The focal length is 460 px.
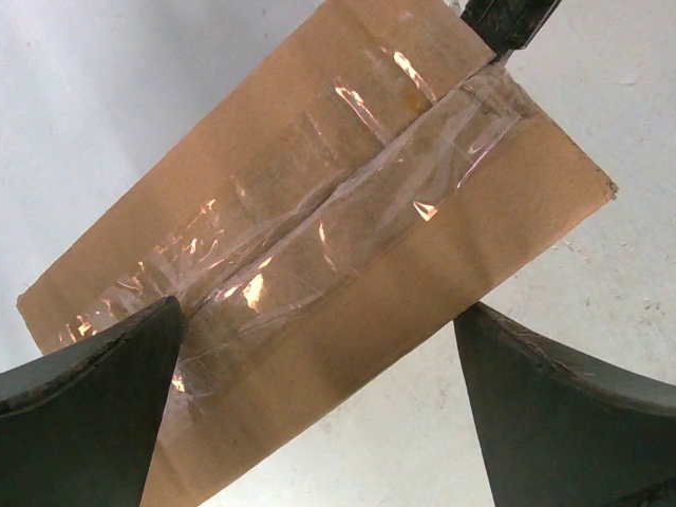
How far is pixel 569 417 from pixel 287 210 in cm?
8.8

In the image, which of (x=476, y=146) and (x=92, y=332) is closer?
(x=476, y=146)

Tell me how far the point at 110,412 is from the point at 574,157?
0.412 ft

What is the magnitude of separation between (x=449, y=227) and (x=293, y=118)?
0.057 metres

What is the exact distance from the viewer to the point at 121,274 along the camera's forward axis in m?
0.149

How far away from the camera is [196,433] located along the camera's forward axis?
0.138 meters

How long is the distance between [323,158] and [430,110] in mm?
33

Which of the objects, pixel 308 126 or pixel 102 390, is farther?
pixel 308 126

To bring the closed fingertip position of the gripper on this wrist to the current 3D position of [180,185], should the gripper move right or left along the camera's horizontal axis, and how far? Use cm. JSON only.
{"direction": "left", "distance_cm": 4.5}

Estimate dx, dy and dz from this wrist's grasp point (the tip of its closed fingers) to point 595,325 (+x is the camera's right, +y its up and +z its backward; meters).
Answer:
(0.132, -0.017, -0.074)

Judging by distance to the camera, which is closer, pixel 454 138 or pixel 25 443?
pixel 25 443

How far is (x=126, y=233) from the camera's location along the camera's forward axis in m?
0.151

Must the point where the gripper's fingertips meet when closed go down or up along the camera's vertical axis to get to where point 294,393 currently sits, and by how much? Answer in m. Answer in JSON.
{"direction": "down", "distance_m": 0.023}

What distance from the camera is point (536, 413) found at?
3.76 inches

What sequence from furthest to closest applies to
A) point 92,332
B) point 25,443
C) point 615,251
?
point 615,251, point 92,332, point 25,443

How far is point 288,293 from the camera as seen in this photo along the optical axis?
13.2 cm

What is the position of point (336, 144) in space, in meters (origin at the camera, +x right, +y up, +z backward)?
(-0.001, 0.032, -0.133)

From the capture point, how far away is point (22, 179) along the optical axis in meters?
0.317

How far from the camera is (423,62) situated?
12.6 cm

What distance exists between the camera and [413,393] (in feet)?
0.801

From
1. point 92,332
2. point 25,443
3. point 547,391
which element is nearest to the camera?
point 25,443

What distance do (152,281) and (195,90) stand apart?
0.589 ft

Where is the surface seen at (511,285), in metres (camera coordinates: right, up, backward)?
(0.088, -0.016, -0.233)

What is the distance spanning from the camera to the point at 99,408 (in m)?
0.094

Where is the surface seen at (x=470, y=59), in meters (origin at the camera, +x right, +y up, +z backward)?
(0.036, 0.053, -0.124)

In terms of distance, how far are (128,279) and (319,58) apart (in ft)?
0.307

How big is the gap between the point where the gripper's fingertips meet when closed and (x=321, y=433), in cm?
13.6
